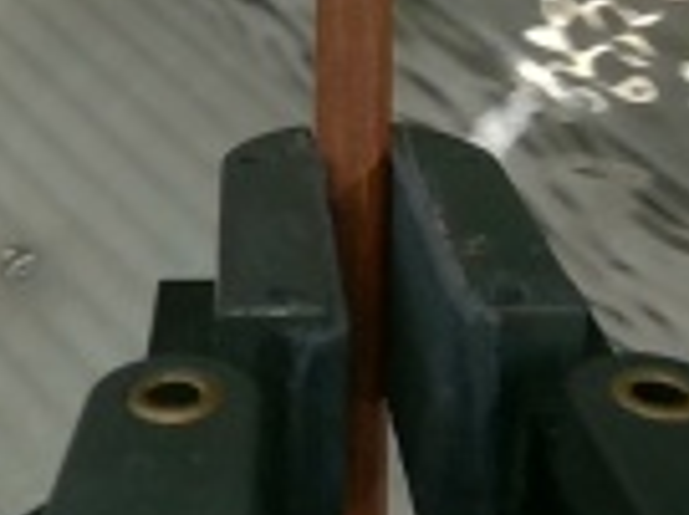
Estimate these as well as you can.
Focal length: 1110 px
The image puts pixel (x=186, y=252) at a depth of 24.5 cm.
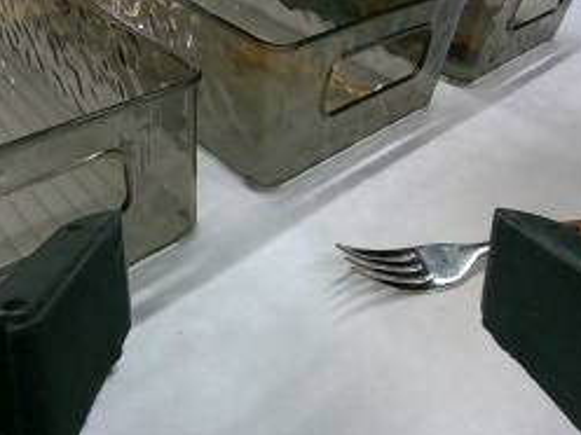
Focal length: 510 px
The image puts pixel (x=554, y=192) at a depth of 27.6 cm.
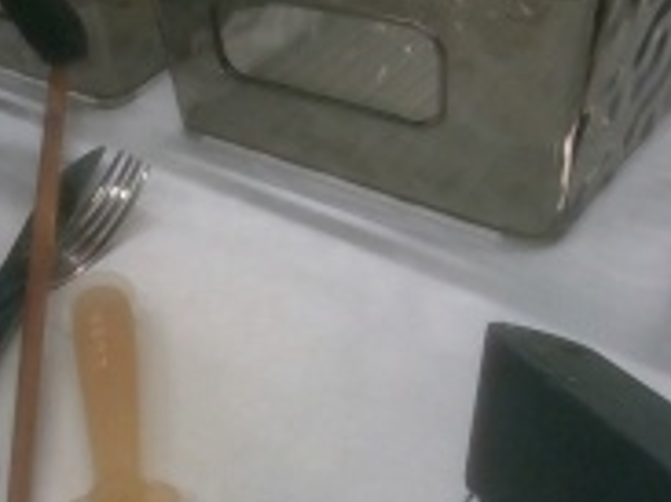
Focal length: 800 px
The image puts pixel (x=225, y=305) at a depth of 23.7 cm.
